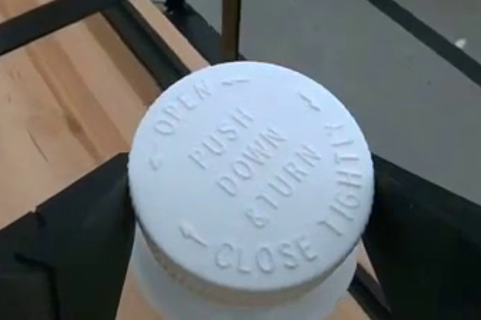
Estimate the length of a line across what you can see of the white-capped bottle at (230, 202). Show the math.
Real size ≈ 4.7 cm
Opposite edges: (133, 202), (373, 202)
Size in pixels = 373 − 133 = 240 px
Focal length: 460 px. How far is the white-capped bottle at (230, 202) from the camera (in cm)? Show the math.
Distance = focal length × real size ÷ size in pixels = 460 × 4.7 ÷ 240 = 9.0 cm
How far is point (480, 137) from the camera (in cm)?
124.1
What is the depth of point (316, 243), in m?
0.086
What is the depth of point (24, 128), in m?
0.318
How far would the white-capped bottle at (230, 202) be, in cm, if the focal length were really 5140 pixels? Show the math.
Distance = focal length × real size ÷ size in pixels = 5140 × 4.7 ÷ 240 = 100.7 cm
